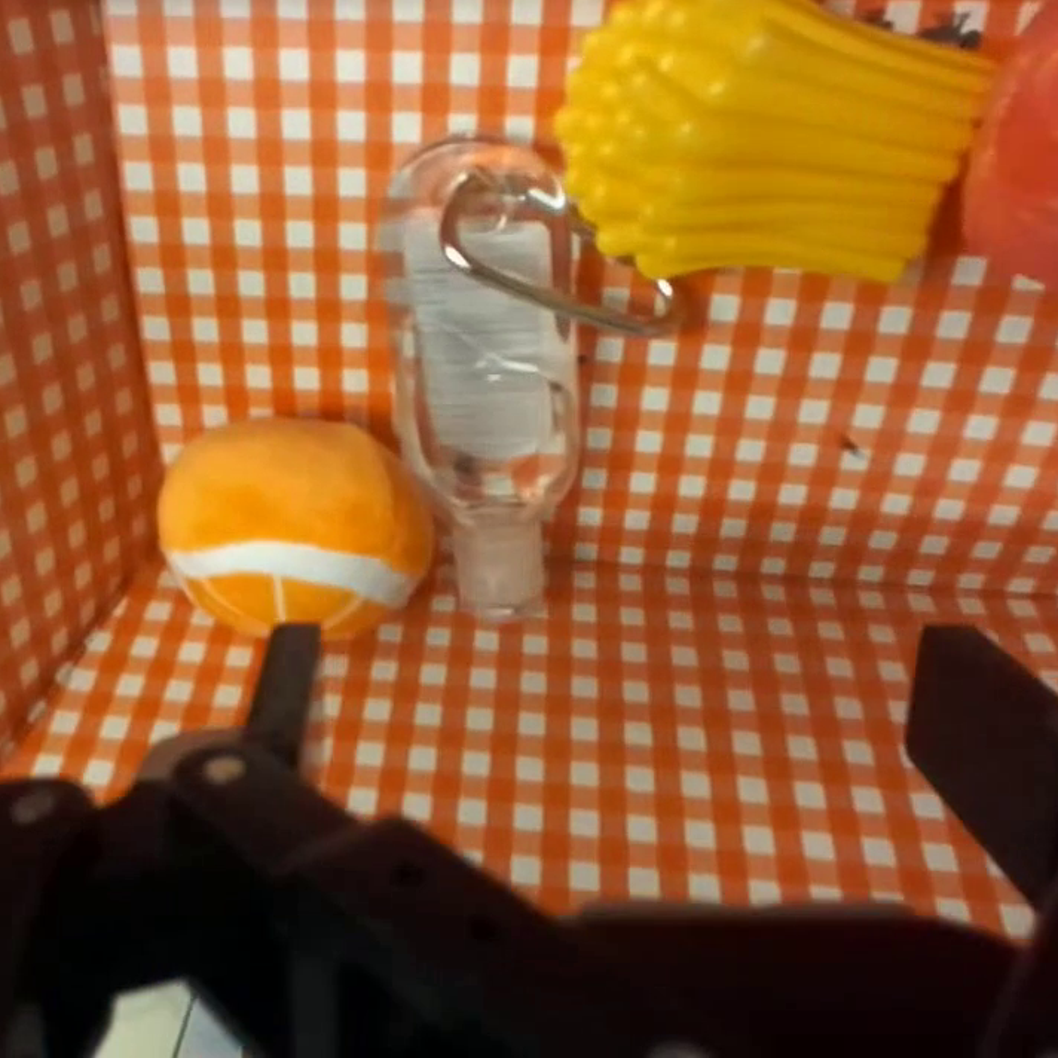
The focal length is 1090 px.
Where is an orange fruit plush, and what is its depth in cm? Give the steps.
Location: (290, 513)
Endpoints: (157, 522), (432, 532)
Apparent span = sqrt((432 - 157)^2 + (532 - 522)^2) = 275 px
True span: about 5.6 cm
Depth = focal length * true span / apparent span = 1090 * 5.6 / 275 = 22.2 cm
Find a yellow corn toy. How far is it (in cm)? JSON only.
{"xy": [766, 119], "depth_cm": 17.2}
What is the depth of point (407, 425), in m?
0.23
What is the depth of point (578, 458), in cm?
22.8
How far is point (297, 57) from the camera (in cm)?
20.2
